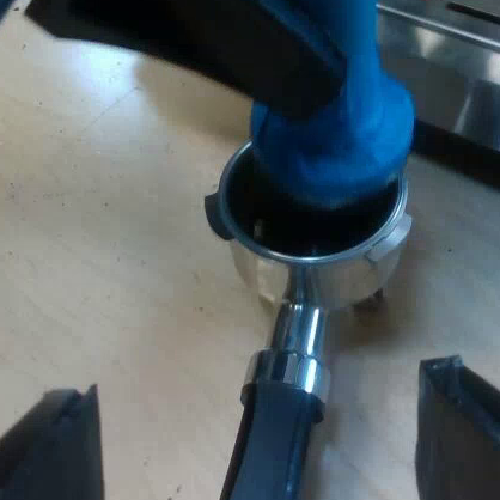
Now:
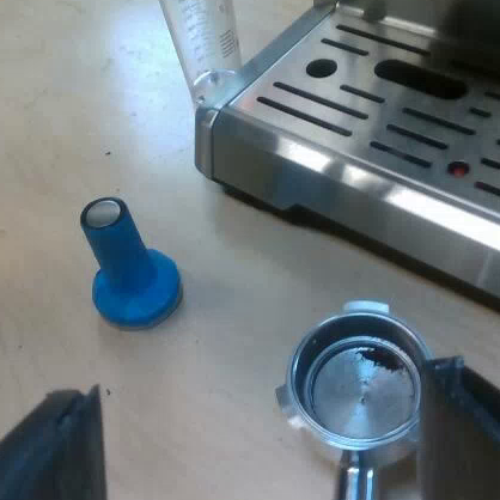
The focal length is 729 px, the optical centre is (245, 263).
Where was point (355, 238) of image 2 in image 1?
hidden
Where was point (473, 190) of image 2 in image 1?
[443, 11]
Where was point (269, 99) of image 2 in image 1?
out of view
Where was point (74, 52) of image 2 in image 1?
out of view
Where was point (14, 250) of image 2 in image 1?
out of view
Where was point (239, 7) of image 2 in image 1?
out of view
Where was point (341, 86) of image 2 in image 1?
out of view
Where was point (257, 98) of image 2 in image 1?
out of view
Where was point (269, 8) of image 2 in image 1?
out of view
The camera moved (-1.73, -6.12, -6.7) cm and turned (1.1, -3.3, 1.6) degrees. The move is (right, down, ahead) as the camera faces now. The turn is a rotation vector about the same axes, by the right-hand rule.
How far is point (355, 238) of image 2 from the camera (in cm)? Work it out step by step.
Same point in image 1: hidden, so can't triangulate
Estimated depth ≈ 42.6 cm
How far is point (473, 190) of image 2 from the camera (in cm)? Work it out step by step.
Same point in image 1: (443, 11)
Lens distortion: small
Corrected for the turn = (443, 11) rotated by (-1.1, 3.3, -1.6) degrees = (480, 16)
Disparity in y = 16 - 190 = -174 px
Pixels from centre = 16 - 263 = -247 px
Depth = (focal length × move down - pixels from centre × move ahead) / disparity = (729 × (-6.12) - (-247) × (-6.7)) / (-174) = (-4461.48 - 1654.9) / (-174) = -6116.38 / (-174) = 35.2 cm
